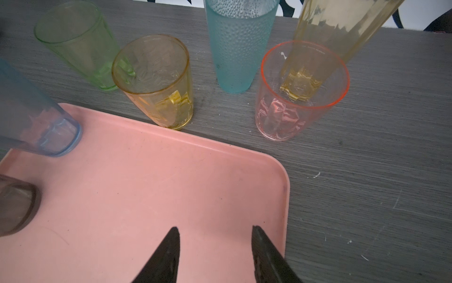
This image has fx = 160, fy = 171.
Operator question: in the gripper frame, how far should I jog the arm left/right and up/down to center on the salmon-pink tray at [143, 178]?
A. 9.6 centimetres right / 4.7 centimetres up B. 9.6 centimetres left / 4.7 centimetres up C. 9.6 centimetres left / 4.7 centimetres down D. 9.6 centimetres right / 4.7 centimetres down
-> C
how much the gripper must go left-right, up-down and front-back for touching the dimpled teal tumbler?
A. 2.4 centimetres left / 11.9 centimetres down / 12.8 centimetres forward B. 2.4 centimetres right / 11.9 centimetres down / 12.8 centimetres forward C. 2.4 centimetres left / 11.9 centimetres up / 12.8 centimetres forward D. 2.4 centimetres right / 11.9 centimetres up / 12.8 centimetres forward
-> D
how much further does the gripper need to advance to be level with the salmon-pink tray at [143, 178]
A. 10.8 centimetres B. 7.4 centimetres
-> A
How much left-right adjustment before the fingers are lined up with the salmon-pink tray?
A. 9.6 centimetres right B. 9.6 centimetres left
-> B
